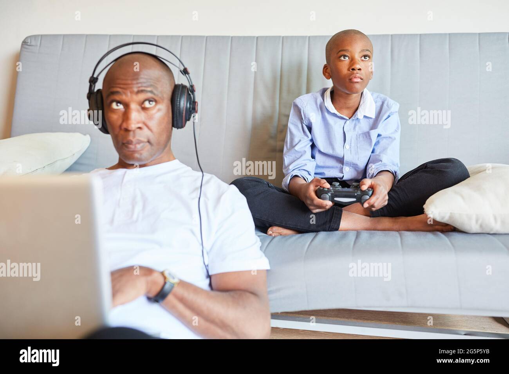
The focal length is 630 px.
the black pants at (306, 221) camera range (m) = 1.7
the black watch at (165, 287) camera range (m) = 1.1
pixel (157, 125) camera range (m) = 1.3
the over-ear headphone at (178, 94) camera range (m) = 1.4
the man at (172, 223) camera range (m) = 1.2
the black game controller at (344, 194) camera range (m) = 1.6
